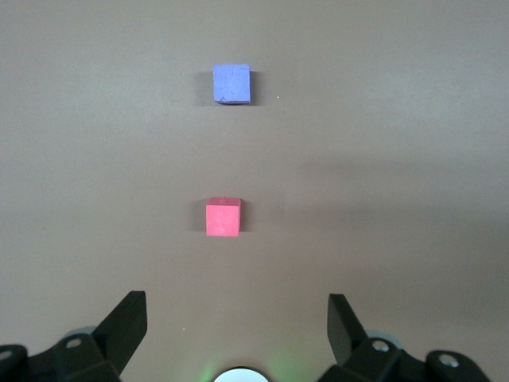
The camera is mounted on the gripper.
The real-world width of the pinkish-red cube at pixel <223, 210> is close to 6 cm.
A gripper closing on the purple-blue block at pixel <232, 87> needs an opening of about 6 cm.
